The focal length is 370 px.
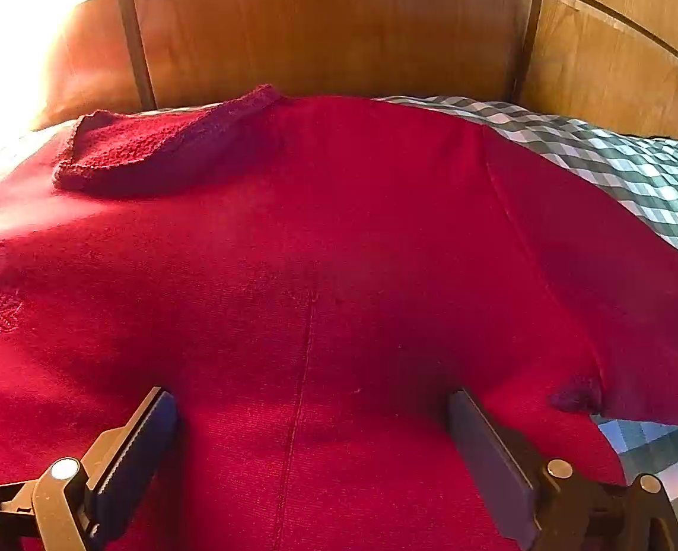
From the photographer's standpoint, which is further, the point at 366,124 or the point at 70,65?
the point at 70,65

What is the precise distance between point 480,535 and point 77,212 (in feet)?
0.717

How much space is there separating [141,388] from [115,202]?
4.25 inches

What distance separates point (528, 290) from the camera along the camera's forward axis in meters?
0.131

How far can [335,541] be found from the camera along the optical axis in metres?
0.077

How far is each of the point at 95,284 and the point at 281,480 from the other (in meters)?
0.105

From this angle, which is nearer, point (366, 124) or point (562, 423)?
point (562, 423)

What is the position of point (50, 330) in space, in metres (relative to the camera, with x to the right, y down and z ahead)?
(-0.112, 0.020, 0.110)

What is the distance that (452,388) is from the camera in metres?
0.112

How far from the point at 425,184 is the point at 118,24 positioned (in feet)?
1.288

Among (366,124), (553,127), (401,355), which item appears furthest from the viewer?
(553,127)

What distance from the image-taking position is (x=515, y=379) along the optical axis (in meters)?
0.112

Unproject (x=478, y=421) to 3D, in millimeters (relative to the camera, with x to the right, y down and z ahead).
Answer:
(38, 38, 87)

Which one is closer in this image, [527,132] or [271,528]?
[271,528]

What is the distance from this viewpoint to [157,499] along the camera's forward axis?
0.081 m

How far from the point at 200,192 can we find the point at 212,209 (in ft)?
0.058

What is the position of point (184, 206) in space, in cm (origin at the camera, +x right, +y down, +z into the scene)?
(-7.1, -3.2, 15.7)

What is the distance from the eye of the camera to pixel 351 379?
0.112 metres

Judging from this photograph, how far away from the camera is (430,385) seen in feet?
0.367

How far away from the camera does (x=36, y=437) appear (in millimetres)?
80

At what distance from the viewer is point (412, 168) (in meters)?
0.171

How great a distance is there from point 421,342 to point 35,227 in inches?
7.76

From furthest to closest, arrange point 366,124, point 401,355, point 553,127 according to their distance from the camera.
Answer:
point 553,127, point 366,124, point 401,355
